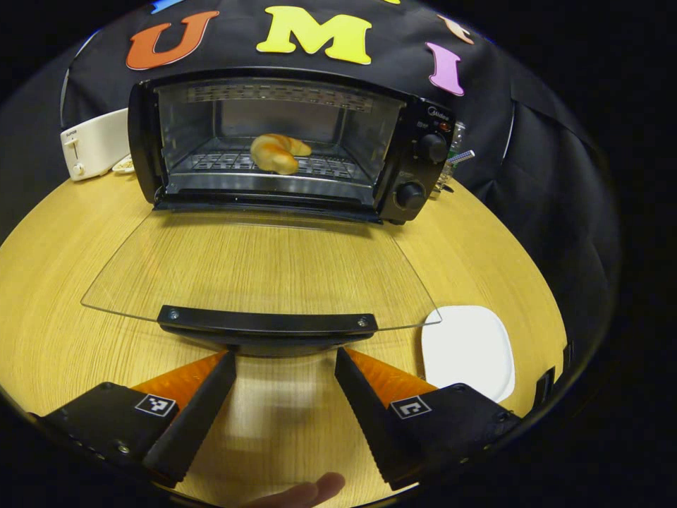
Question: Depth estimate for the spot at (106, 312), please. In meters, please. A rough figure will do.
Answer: 0.10 m

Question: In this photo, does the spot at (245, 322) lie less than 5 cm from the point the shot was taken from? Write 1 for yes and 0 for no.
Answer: 0

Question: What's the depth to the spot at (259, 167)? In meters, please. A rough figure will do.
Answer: 0.22 m

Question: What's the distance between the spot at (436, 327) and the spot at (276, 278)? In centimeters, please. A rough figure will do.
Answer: 15 cm

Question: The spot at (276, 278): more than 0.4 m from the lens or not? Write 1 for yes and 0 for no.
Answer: 0

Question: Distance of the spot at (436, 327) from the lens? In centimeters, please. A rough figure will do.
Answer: 18 cm

